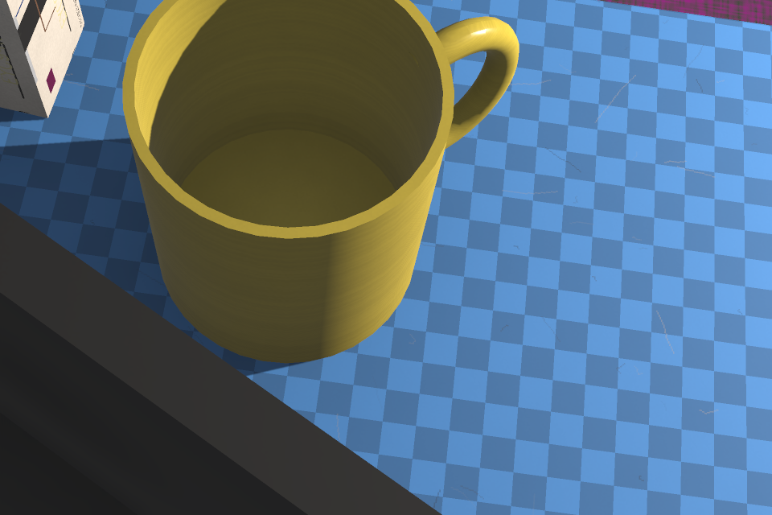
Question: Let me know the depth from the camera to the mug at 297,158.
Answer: approximately 40.4 cm

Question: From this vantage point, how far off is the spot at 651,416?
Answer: approximately 38.1 cm

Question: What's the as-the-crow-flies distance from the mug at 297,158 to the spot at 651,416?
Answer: approximately 14.4 cm

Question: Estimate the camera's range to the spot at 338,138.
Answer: approximately 40.6 cm

